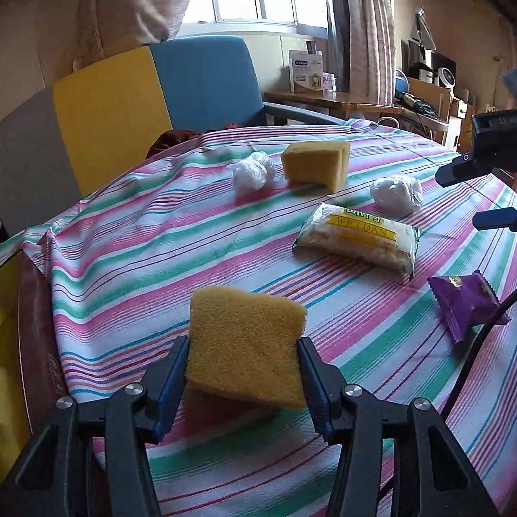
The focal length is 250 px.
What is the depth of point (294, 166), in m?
0.262
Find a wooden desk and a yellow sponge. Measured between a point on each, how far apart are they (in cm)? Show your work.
Wooden desk: pixel (340, 100), depth ≈ 73.3 cm
Yellow sponge: pixel (244, 342), depth ≈ 10.8 cm
Offset in the image plane ≈ 84.6 cm
Depth offset = 73.3 - 10.8 = 62.5 cm
Straight-line distance = √(offset in the image plane² + depth offset²) = √(84.6² + 62.5²) = 105.2 cm
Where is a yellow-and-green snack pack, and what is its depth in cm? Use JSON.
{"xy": [358, 241], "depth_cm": 17.4}
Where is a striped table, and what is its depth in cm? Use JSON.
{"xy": [149, 247], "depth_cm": 21.6}
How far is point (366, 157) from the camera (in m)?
0.341
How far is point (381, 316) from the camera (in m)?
0.146
